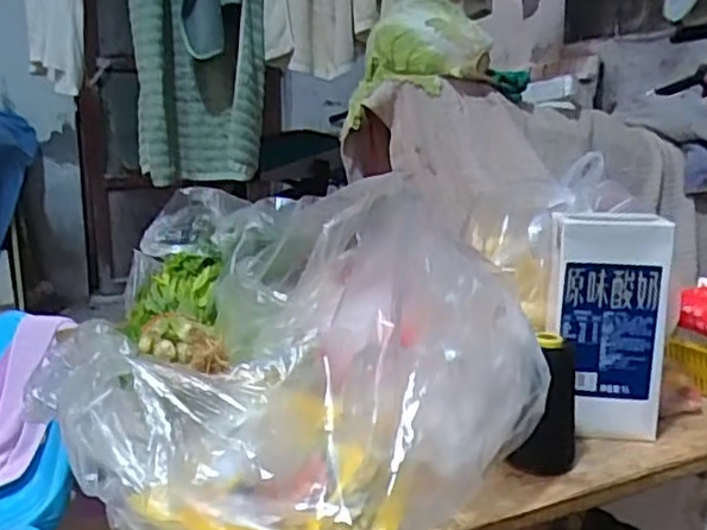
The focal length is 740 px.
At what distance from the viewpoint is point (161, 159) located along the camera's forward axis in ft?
5.694

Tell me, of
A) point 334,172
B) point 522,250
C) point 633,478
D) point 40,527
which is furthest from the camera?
point 334,172

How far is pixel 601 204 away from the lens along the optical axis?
0.751 meters

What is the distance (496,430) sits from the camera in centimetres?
55.0

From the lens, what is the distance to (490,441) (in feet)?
1.796

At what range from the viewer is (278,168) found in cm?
248.8

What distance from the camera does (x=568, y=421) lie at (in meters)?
0.638

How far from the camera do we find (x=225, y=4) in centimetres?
165.0

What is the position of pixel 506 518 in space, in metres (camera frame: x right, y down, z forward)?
(0.111, 0.185, 0.548)

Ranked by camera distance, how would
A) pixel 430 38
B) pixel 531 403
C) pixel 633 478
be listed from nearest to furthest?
pixel 531 403 → pixel 633 478 → pixel 430 38

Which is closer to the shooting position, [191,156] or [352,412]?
[352,412]

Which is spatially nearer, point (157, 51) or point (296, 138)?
point (157, 51)

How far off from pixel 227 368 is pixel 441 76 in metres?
0.935

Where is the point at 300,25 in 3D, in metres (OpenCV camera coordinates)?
(-0.122, -0.544, 1.687)

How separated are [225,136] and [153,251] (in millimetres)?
873

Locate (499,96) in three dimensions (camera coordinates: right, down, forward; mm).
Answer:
(275, -317, 1415)

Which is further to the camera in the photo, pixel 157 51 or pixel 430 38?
pixel 157 51

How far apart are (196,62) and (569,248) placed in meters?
1.326

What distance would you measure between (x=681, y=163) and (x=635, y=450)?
112.3 cm

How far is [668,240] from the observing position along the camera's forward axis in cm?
64.0

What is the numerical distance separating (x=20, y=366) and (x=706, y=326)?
3.507 feet

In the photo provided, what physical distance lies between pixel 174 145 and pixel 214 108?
0.140 m

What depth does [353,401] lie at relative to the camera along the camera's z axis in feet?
1.632
